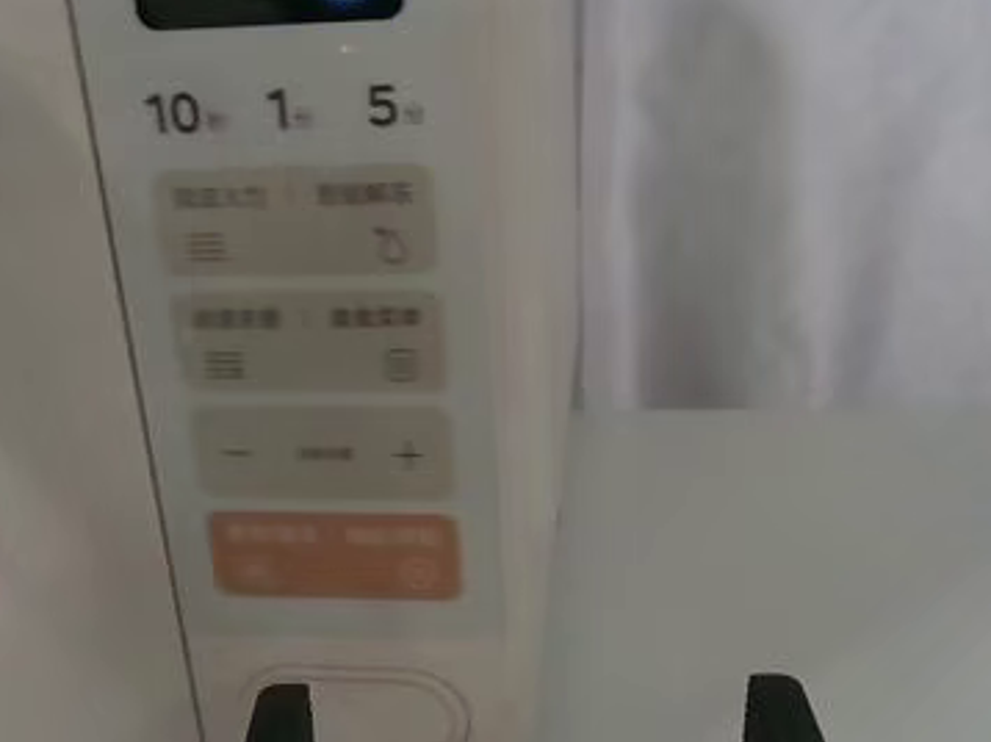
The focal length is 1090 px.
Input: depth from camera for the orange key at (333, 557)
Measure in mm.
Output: 252 millimetres
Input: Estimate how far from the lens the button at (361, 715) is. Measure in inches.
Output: 10.6 inches
